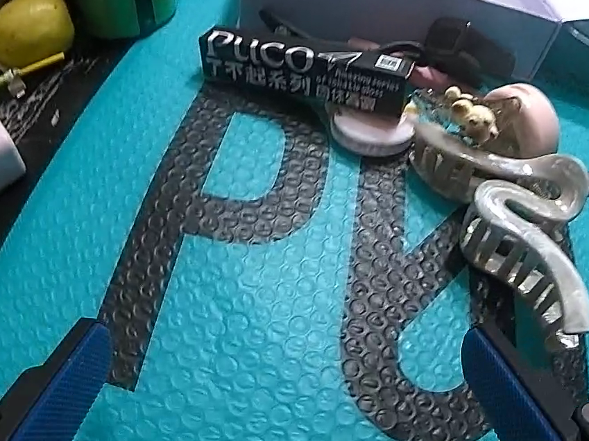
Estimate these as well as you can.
i need the depth for the black Puco box at 270,62
(Unit: inches) Leave out the unit.

8.6

Looking at the picture, what's the actual width of the black Puco box at 270,62 in inches? Leave out the unit.

1.2

